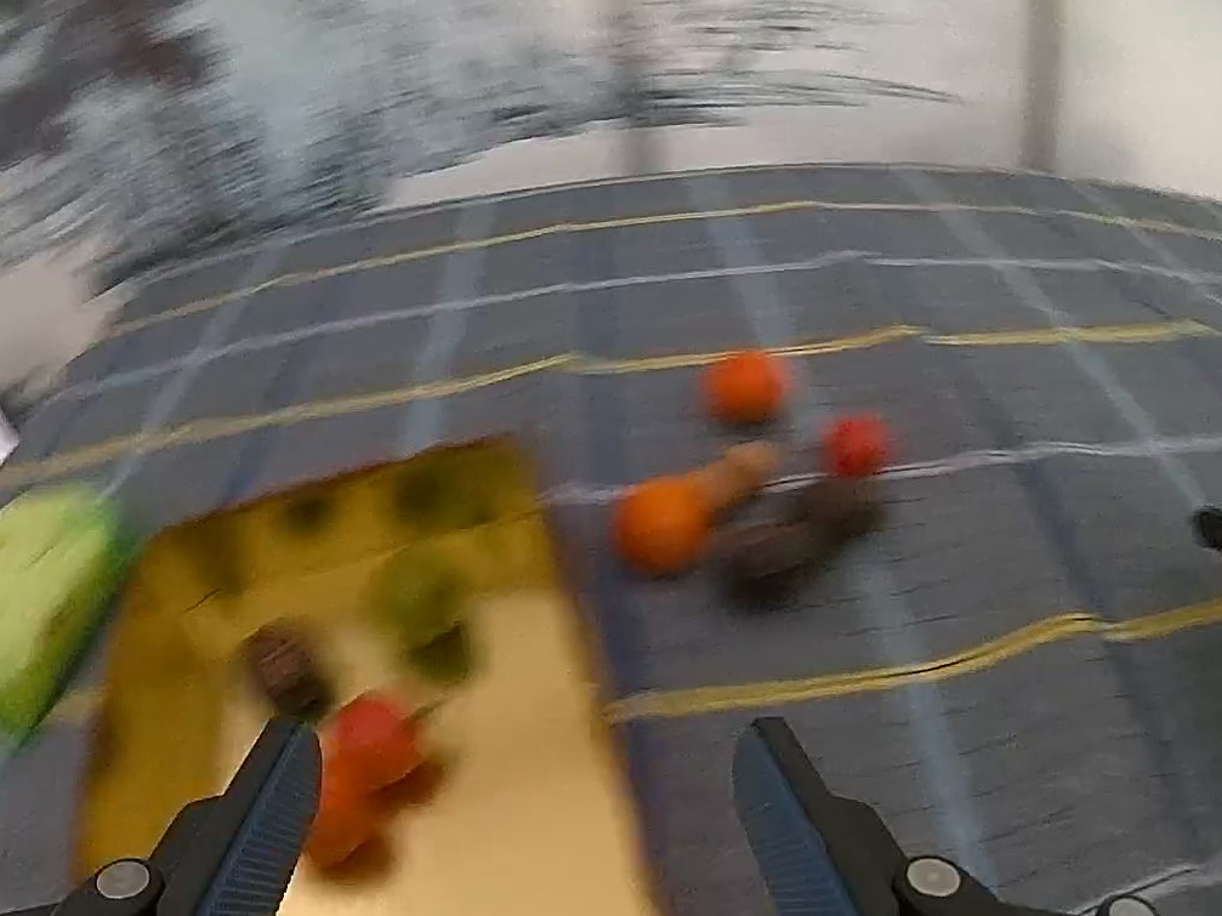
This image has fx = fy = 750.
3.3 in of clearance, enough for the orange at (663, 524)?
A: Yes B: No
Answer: A: Yes
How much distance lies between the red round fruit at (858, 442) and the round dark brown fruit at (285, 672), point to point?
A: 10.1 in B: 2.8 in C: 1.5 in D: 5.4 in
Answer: A: 10.1 in
